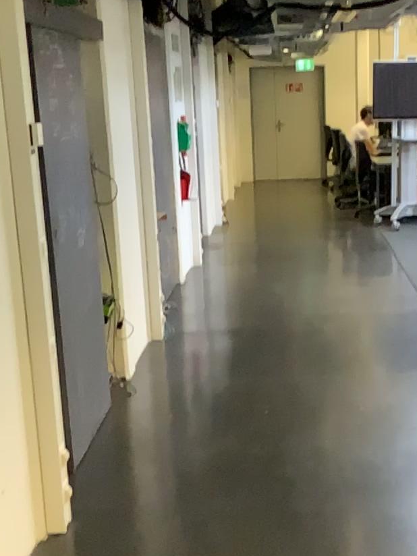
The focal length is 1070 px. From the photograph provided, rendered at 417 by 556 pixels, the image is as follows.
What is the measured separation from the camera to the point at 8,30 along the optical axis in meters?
3.88

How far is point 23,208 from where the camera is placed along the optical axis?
3.95m

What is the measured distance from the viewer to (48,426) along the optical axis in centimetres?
430

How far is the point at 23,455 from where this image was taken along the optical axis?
13.0ft

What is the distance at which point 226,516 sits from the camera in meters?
4.18

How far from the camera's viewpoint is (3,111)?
3835 millimetres
